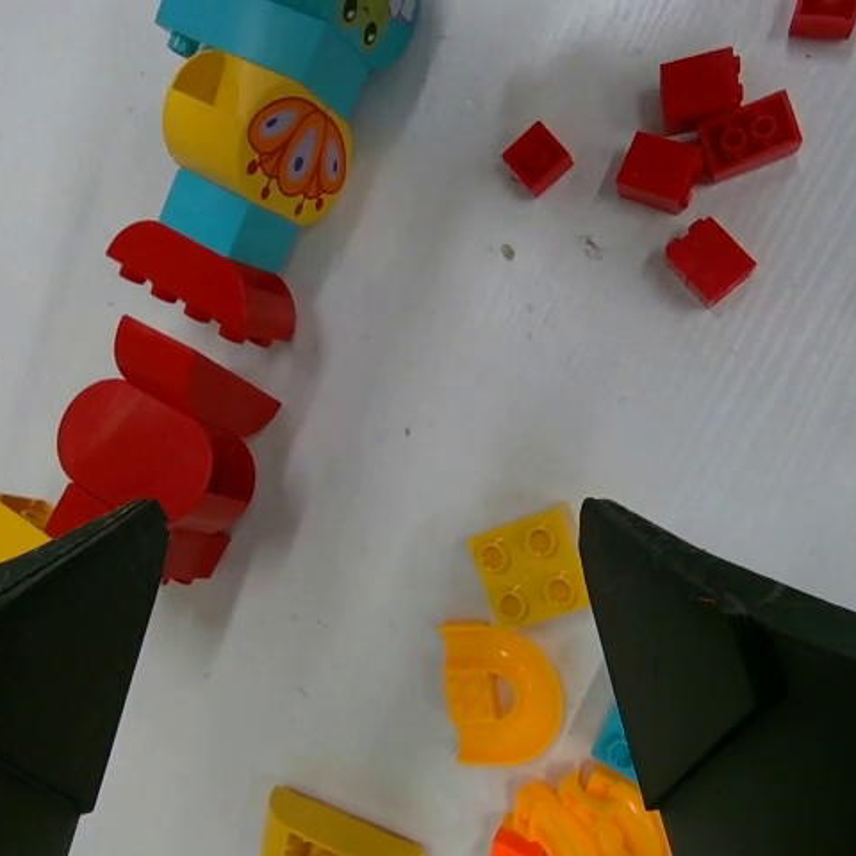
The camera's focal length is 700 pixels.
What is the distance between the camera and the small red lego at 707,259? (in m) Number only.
0.20
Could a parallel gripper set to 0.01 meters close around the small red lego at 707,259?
no
